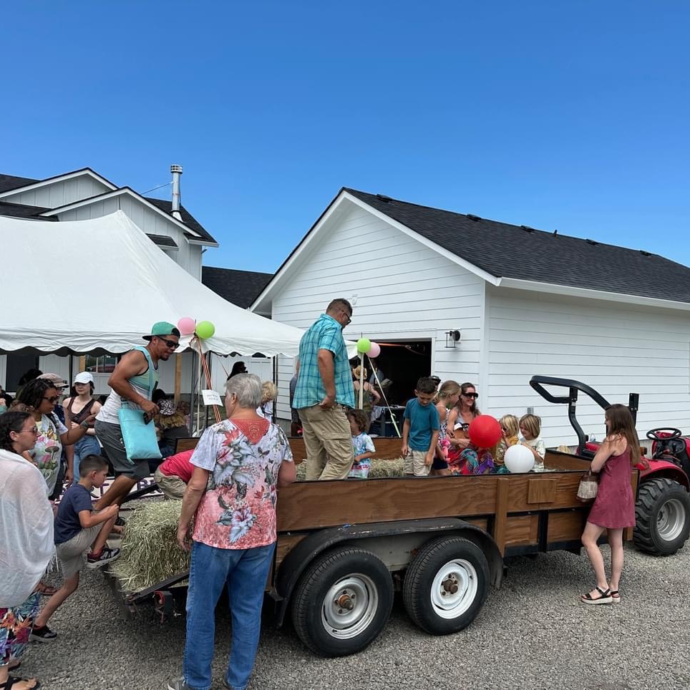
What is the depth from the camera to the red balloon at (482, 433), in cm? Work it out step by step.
Opposite edges: (485, 414), (485, 449)
Physical span across the line of sight ~ 29.7 cm
Apparent span = 449 - 414 = 35 px
Focal length ~ 620 px
Distance from the camera = focal length * physical span / apparent span = 620 * 29.7 / 35 = 526.1 cm
